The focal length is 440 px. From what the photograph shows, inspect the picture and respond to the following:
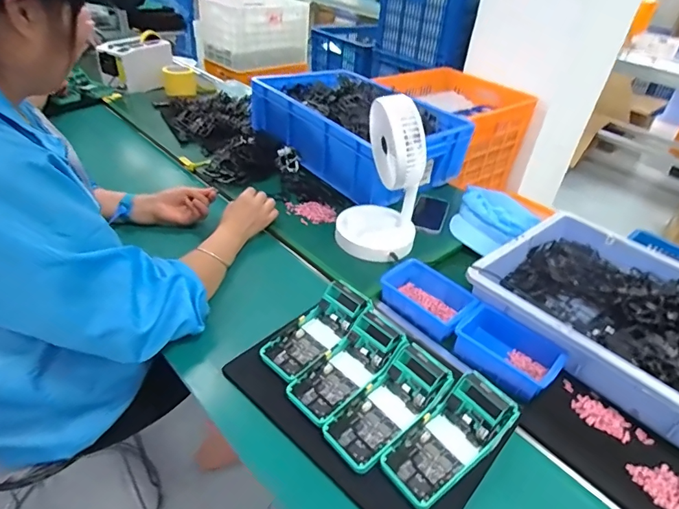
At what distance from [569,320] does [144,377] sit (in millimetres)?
739

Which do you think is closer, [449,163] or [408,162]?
[408,162]

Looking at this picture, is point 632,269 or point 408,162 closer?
point 408,162

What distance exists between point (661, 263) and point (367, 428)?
2.193 feet

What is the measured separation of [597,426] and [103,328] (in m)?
0.674

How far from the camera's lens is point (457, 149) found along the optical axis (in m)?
1.059

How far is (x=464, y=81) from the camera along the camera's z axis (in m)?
1.861

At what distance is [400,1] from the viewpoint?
6.341 feet

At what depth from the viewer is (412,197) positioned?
0.883 metres

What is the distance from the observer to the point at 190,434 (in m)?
1.207

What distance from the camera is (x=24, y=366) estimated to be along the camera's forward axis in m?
0.591

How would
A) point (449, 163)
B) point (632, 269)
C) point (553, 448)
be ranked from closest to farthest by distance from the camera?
1. point (553, 448)
2. point (632, 269)
3. point (449, 163)

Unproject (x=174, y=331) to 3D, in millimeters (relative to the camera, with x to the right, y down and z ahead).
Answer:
(-234, 110, 623)

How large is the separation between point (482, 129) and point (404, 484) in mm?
1327

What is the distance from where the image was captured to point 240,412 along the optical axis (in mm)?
706

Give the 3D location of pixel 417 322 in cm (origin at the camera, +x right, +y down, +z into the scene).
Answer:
(13.1, 11.3, 73.6)

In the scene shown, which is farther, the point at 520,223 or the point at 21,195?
the point at 520,223

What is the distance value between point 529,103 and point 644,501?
1.360 metres

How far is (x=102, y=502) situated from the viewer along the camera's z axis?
113.8 cm

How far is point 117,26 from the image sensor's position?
199.3 centimetres

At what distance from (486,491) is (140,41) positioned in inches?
64.61

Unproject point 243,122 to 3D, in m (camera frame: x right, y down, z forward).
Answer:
(-0.281, -0.387, 1.293)

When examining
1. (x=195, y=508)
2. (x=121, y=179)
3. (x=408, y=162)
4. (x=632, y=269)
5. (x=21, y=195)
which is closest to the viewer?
(x=21, y=195)
